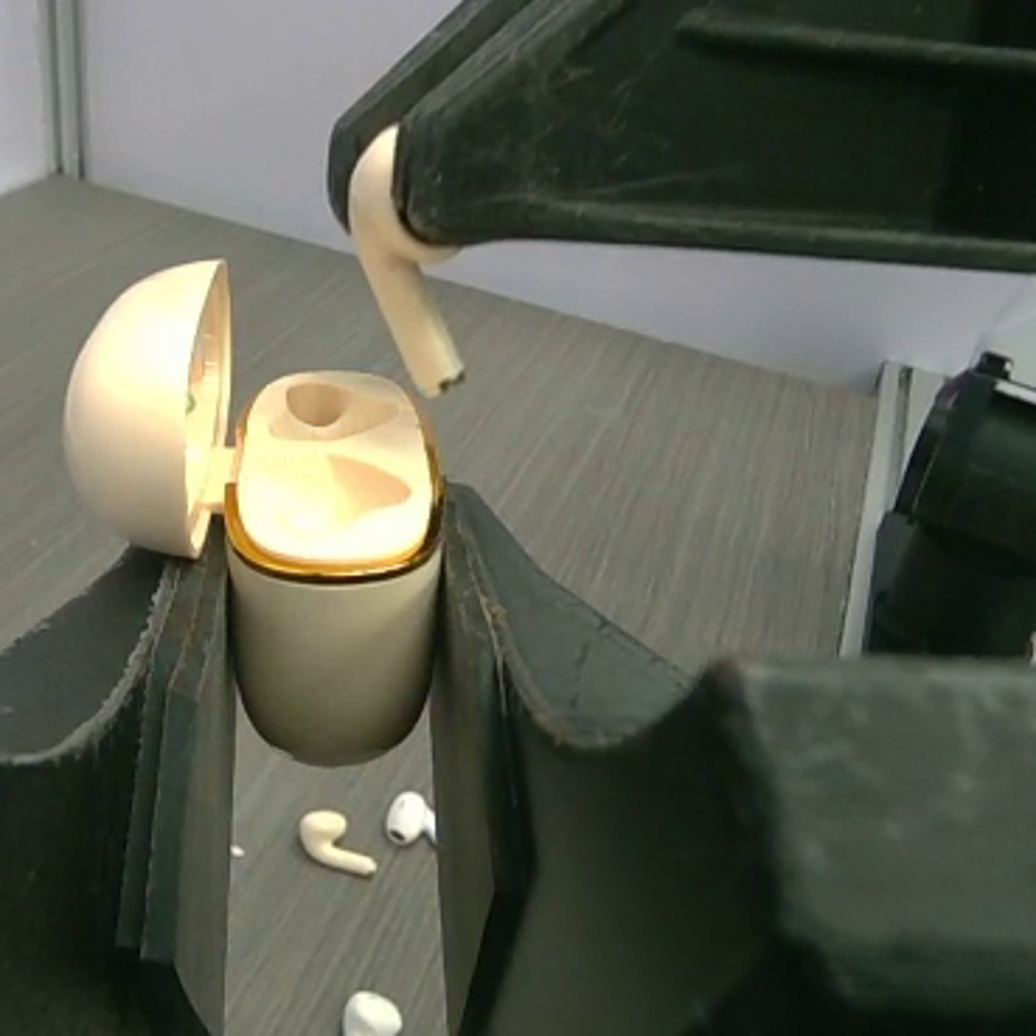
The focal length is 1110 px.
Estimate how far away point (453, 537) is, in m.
0.118
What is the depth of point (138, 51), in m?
0.948
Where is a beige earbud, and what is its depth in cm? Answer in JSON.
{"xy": [391, 256], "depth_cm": 12.0}
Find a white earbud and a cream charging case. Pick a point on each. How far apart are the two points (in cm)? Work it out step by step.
White earbud: pixel (321, 826), depth ≈ 40.2 cm
Cream charging case: pixel (321, 487), depth ≈ 11.3 cm
Difference in the image plane ≈ 15.6 cm
Depth difference = 40.2 − 11.3 = 28.9 cm
Total distance = √(difference in the image plane² + depth difference²) = √(15.6² + 28.9²) = 32.8 cm
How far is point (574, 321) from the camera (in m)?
0.816
